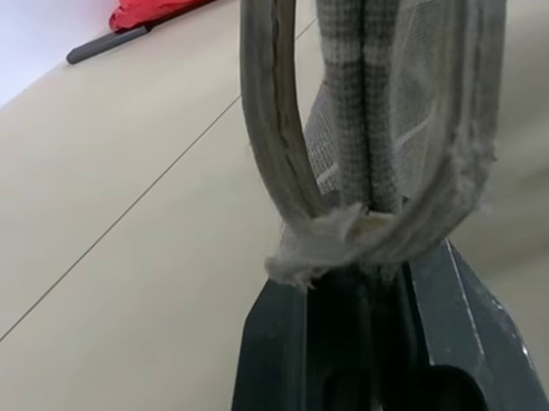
### Camera-to-pixel x=463, y=293 range?
6.5 cm

### What is the distance between pixel x=463, y=293 and pixel x=293, y=128, measured point to point?
3.0 cm

### what's the real distance pixel x=268, y=331 to pixel x=144, y=197
26.4 cm

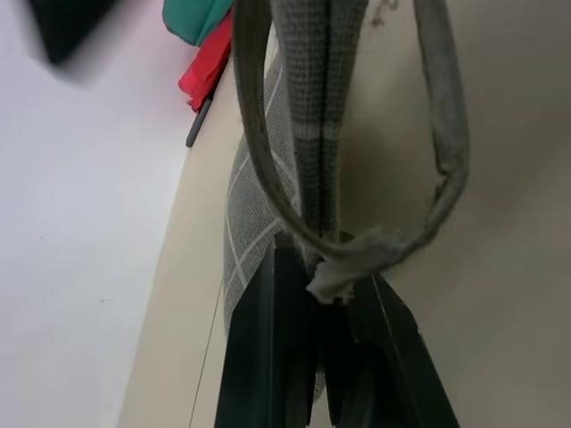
### Camera-to-pixel x=312, y=386 range?
6.4 cm

### What is the distance between pixel x=211, y=76 and pixel x=316, y=202, measured point to point?
52.5 cm

### what's the real distance pixel x=215, y=52 to pixel x=332, y=66
52.1 cm

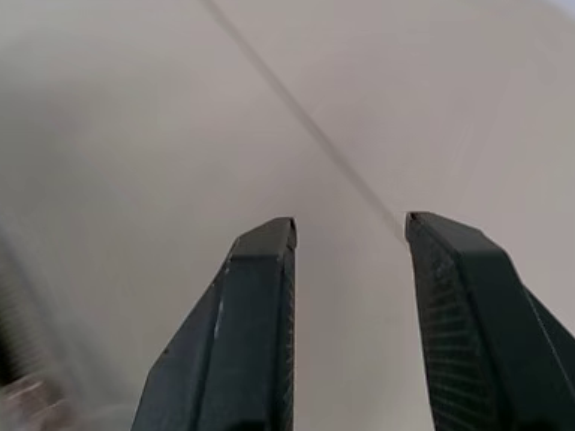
### Camera-to-pixel x=452, y=253 range?
7.5 cm

### What is the distance between pixel x=463, y=430 and pixel x=175, y=400, measured point to point?
3.3 cm

### what's the real distance pixel x=437, y=401 to pixel x=449, y=389
0.7 cm

